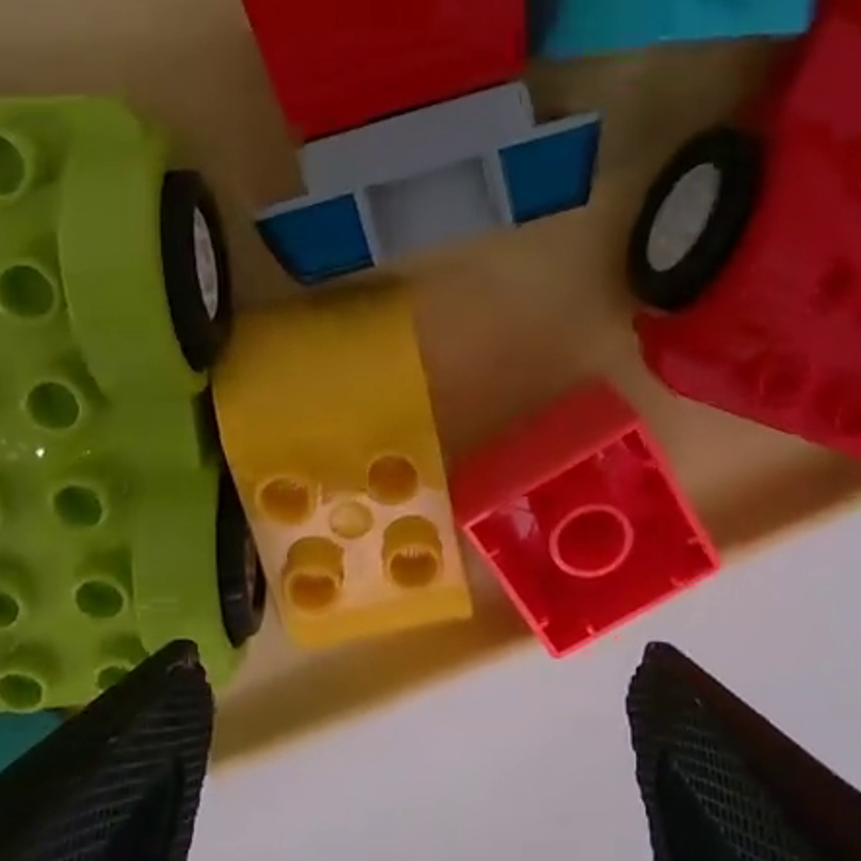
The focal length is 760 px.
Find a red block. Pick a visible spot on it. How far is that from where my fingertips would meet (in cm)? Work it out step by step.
Where the fingertips would meet: pixel (418, 685), depth: about 9.5 cm
Red block: pixel (588, 520), depth: about 12.6 cm
Ahead = object depth - fingertip depth = 12.6 - 9.5 = 3.1 cm
Right of the fingertips: about 2.8 cm
Down from the fingertips: about -1.6 cm
Distance = sqrt(ahead^2 + right^2 + down^2) = sqrt(3.1^2 + 2.8^2 + (-1.6)^2) = 4.5 cm
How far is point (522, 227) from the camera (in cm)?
12.4
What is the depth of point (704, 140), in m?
0.11
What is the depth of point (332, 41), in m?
0.09
